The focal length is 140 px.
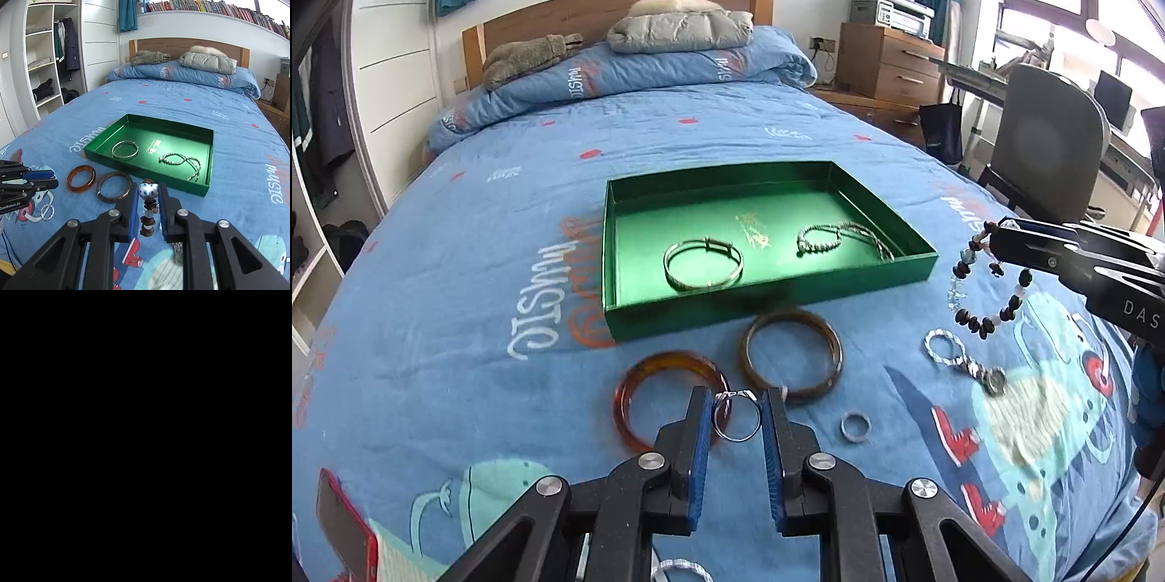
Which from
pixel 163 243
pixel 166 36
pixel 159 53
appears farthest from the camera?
pixel 166 36

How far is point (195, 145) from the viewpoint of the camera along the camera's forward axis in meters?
0.366

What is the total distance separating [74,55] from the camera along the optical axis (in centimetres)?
111.7

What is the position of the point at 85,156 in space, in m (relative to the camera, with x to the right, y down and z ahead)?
(-0.163, 0.029, 0.351)

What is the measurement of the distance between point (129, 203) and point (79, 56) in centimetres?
170.0

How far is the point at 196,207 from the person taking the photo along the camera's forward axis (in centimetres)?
21.8

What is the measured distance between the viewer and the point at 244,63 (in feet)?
3.476

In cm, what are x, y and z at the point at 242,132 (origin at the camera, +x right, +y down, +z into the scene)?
(36.9, -5.0, 42.6)

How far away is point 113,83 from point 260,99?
1.695 metres

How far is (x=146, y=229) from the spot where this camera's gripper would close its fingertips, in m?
0.042

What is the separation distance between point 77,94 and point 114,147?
1.531 meters

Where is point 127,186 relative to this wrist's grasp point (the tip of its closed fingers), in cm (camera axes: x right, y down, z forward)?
(-4.0, 4.2, 13.8)

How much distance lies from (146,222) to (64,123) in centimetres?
59.8

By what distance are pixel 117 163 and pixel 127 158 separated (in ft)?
0.158

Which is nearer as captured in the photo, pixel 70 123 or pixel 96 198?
pixel 96 198

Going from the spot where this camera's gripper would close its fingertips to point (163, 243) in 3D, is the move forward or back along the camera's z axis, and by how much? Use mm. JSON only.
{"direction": "forward", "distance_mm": 46}

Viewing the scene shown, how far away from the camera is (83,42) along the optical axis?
1.109m

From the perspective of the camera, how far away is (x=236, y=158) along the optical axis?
31.3 centimetres

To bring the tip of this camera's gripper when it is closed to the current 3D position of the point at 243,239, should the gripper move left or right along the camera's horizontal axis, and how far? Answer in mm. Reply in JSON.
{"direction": "right", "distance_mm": 45}

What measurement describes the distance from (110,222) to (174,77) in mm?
1291

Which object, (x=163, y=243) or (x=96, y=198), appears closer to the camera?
(x=163, y=243)

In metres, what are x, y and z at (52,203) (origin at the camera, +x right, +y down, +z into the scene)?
(-0.210, 0.129, 0.235)

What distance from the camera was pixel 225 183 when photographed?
25.5cm

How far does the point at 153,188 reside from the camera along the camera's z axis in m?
0.114

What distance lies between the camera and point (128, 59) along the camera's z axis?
1740mm

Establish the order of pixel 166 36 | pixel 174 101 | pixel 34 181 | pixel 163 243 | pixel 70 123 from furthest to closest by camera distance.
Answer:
1. pixel 166 36
2. pixel 174 101
3. pixel 70 123
4. pixel 163 243
5. pixel 34 181
